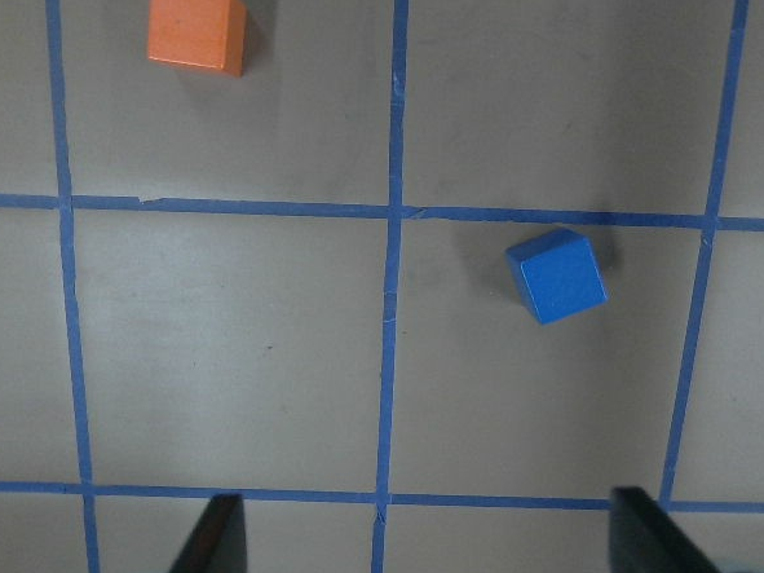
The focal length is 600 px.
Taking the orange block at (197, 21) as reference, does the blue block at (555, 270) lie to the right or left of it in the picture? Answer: right
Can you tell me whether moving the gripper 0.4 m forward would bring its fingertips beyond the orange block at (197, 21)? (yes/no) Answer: Yes.
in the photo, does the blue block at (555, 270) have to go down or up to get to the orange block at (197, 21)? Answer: up
